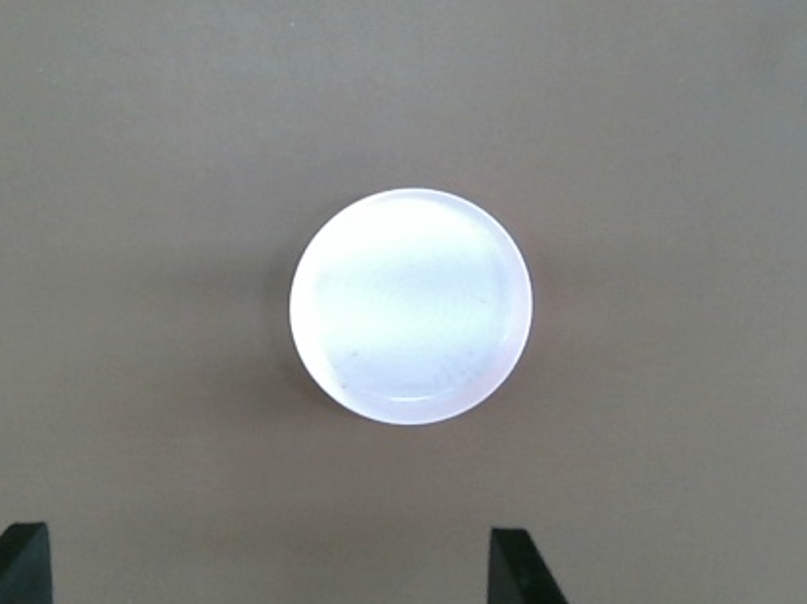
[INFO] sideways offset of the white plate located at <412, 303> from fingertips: right by 83 millimeters
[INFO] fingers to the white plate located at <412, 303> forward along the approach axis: 424 millimeters
